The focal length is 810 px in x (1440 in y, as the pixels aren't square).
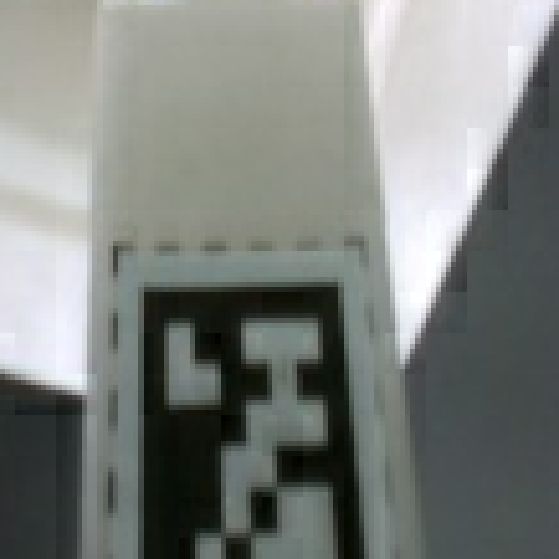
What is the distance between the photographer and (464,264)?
0.180 meters

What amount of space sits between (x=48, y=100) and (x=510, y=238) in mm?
103

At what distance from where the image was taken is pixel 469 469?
0.210 m

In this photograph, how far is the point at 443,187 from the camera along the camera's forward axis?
0.427ft

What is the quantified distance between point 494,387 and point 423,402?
1.7cm

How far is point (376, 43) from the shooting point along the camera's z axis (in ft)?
0.382

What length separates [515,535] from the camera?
0.225m

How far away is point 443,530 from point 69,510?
3.83 inches

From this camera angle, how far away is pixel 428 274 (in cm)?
13.8

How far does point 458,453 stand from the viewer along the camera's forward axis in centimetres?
20.7

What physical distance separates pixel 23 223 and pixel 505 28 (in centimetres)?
7.2

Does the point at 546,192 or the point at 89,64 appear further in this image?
the point at 546,192

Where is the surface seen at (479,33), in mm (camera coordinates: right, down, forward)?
(28, -20, 118)

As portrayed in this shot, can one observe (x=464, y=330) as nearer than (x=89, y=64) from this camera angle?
No

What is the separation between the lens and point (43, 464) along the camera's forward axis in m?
0.190

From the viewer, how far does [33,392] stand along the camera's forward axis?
7.07 inches

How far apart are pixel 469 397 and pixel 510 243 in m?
0.028

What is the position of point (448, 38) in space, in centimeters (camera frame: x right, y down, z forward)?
(2.4, -1.9, 11.8)

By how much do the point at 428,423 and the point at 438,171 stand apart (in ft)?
0.259

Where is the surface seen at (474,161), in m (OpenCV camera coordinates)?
(0.030, -0.010, 0.129)
